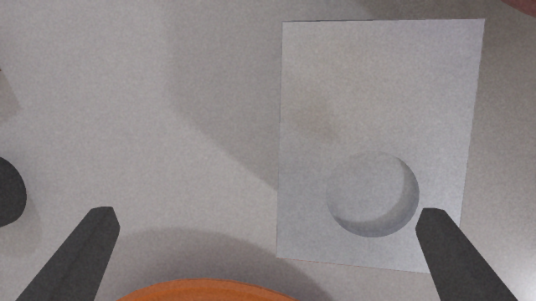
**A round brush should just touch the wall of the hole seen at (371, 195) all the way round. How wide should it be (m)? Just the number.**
0.031

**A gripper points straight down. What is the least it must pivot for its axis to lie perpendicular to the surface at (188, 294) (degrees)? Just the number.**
30

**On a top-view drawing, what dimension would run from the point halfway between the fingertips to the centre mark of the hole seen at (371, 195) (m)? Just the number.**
0.030

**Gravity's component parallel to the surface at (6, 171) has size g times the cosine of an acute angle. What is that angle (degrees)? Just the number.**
0

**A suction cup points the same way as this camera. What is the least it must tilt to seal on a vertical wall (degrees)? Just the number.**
76

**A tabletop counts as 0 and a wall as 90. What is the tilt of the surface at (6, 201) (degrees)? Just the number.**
90

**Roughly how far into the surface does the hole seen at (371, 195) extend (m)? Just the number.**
0.004

